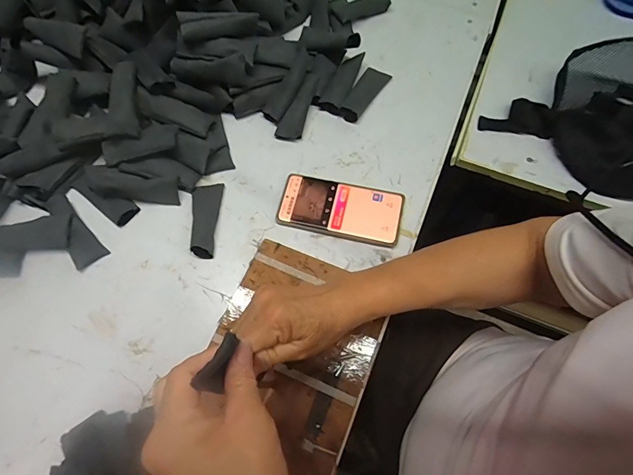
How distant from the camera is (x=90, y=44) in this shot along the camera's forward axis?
1.686 ft

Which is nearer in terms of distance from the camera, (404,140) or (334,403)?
(334,403)

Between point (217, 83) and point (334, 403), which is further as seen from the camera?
point (217, 83)

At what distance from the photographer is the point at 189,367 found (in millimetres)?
212

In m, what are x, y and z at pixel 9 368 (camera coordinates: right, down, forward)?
(-0.362, 0.154, 0.429)

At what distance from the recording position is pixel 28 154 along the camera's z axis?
48.6cm

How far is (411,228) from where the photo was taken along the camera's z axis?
18.79 inches

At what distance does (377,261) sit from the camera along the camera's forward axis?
46.8 cm

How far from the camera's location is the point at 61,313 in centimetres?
45.2

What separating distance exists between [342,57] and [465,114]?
20.8cm

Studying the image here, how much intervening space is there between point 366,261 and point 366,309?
0.522ft

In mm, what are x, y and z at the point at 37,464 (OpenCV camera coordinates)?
(-298, 244, 390)

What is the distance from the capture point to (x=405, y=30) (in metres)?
0.567

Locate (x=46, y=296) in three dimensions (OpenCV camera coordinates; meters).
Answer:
(-0.343, 0.074, 0.462)

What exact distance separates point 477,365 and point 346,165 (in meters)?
0.300

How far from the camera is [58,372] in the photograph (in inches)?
16.74

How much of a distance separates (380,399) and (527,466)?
226 mm

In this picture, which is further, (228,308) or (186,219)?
(186,219)

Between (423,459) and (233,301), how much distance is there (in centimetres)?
26.4

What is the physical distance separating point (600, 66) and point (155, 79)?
0.612 meters

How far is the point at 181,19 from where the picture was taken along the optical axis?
1.518ft
